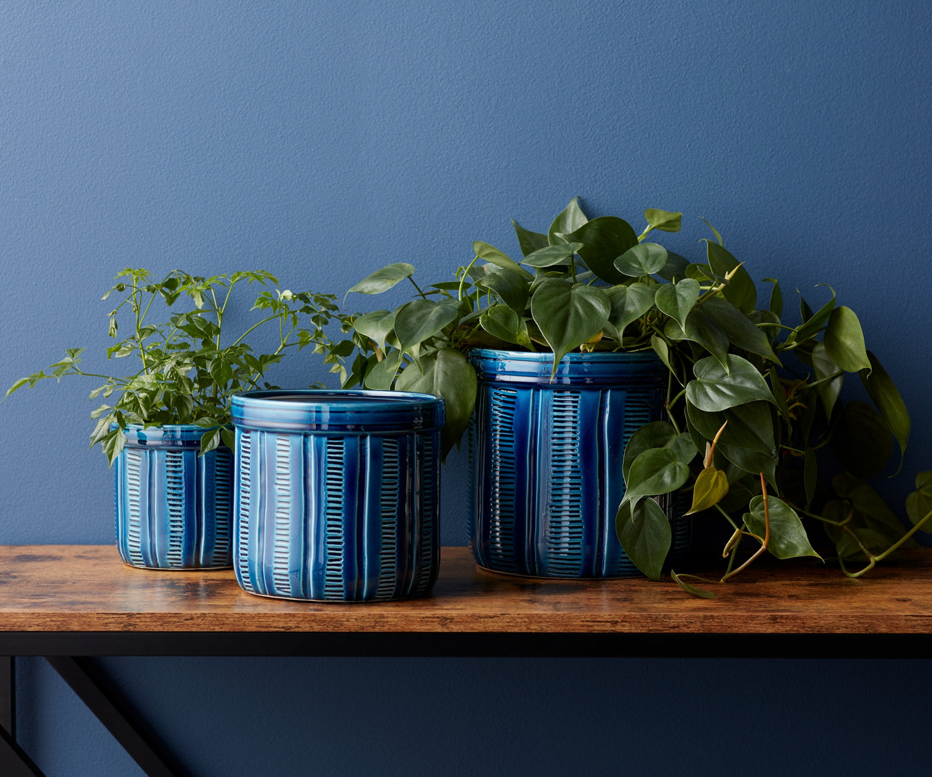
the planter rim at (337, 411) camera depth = 0.901 meters
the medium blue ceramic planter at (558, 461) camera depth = 0.985 meters
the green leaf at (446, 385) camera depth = 0.990 meters
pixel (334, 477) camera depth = 0.906 meters
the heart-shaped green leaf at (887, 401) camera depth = 1.040 meters
